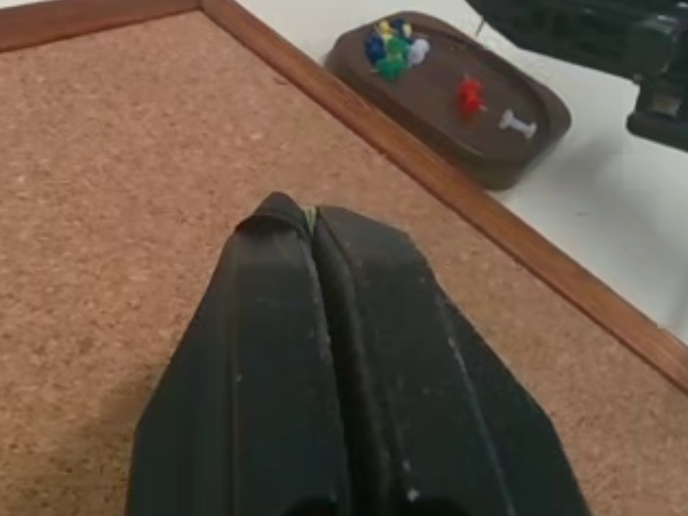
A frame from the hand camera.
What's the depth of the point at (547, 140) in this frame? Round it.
It's roughly 13 in from the lens.
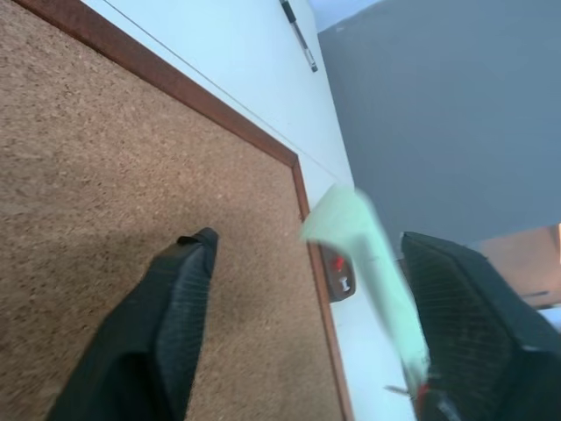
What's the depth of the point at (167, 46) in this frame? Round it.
It's roughly 8 in from the lens.
